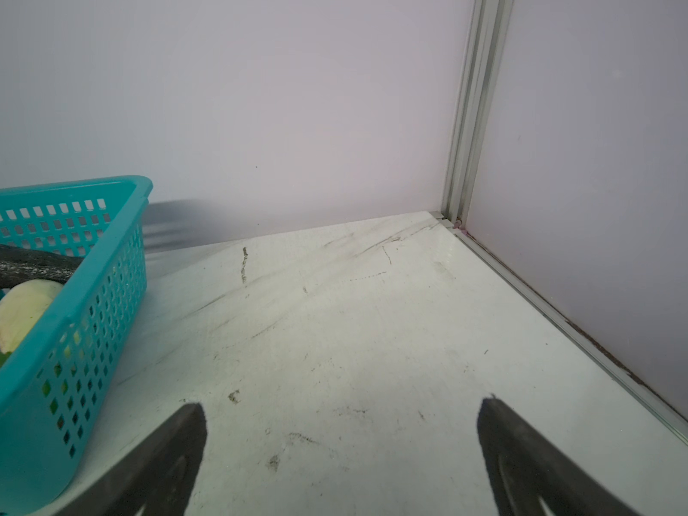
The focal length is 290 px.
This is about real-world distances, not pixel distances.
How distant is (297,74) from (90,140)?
0.797 ft

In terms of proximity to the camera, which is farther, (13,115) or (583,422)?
(13,115)

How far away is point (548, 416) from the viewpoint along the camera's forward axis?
20.5 centimetres

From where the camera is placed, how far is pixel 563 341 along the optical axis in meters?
0.252

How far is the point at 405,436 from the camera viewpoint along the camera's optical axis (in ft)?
0.639

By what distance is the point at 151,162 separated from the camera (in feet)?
1.117

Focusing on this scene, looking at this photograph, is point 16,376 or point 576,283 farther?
point 576,283

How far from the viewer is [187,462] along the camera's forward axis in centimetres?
8.5

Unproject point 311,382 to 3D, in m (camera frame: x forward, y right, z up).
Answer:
(0.226, -0.026, -0.089)

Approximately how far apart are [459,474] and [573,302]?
0.235m

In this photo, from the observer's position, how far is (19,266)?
25.6cm

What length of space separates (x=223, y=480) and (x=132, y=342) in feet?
0.495

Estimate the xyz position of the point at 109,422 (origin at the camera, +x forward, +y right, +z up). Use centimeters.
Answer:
(20.3, -16.5, -10.8)

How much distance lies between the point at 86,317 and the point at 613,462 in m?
0.338

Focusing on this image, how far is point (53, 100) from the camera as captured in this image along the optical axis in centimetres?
28.9

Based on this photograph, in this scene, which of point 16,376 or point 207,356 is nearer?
point 16,376

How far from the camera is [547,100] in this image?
12.30 inches
